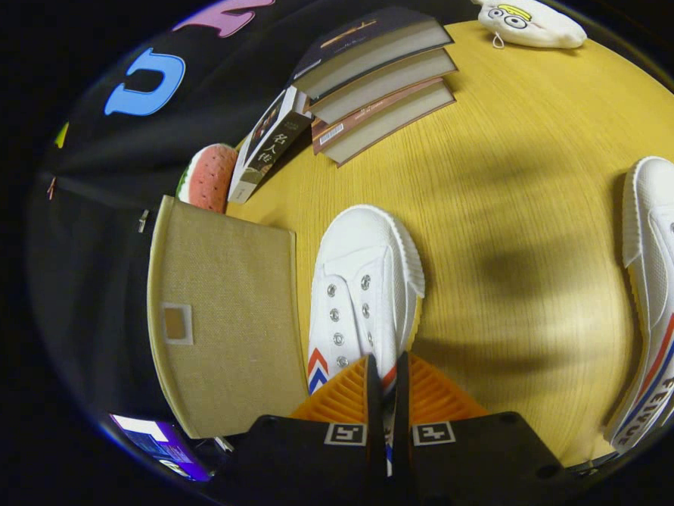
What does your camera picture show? It shows my gripper reaching over a white sneaker on a yellow table, surrounded by a beige fabric box, some books, another shoe and a few small items.
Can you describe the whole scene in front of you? My gripper's orange-tipped fingers are over a white sneaker on a yellow wood-look table, with a matching shoe at the right edge. A beige fabric box stands to the left, and several books and a watermelon-patterned object are behind it. Black fabric with colorful letter shapes hangs in the background, and a white plush-like item with a cartoon face sits at the top right.
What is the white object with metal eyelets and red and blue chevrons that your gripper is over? A white sneaker
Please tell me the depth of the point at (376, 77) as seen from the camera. It's roughly 189 mm from the lens.
